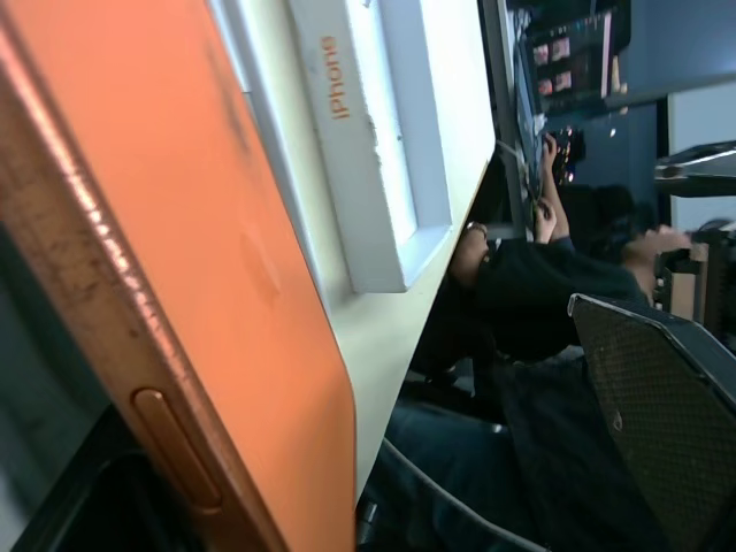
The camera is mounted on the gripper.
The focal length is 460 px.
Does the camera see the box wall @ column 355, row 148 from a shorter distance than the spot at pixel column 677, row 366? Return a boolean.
false
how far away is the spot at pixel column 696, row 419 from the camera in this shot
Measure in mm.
62 millimetres
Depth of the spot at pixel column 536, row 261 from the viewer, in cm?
90.2 centimetres
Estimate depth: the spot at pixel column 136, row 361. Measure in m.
0.054 metres
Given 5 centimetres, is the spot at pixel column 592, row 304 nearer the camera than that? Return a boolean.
false
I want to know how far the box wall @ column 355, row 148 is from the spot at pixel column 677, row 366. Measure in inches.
6.2 inches
